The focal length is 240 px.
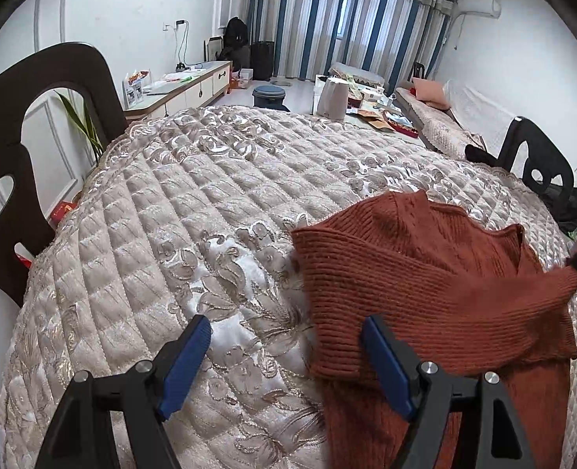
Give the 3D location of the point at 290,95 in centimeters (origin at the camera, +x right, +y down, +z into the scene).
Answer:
(2.6, -170.1, 260.0)

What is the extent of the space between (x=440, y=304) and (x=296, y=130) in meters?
0.259

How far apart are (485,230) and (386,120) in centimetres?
123.9

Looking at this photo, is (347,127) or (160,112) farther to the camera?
(160,112)

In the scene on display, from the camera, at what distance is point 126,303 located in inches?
4.83

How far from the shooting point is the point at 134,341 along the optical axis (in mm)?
108

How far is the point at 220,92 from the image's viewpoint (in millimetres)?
2188

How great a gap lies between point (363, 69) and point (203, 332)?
160.83 inches

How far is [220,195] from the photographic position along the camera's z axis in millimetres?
196

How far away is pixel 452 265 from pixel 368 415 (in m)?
0.133

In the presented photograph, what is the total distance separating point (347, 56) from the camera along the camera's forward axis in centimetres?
286.8

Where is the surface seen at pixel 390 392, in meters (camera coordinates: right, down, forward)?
(0.038, 0.057, 0.069)

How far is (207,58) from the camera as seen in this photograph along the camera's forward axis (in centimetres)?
216.4

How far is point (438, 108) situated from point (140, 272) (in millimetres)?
3245

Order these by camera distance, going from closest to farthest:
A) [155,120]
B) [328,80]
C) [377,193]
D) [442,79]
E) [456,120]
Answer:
1. [377,193]
2. [155,120]
3. [328,80]
4. [456,120]
5. [442,79]

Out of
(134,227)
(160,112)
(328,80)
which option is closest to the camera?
(134,227)

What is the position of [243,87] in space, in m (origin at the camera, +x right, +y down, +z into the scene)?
(-0.546, -1.863, 2.588)

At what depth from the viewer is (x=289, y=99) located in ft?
8.150

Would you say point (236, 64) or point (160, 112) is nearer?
point (160, 112)

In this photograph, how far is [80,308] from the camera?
11.2cm

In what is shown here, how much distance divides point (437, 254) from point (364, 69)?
13.048 feet

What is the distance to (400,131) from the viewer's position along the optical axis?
115.7 centimetres

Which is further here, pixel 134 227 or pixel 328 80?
pixel 328 80
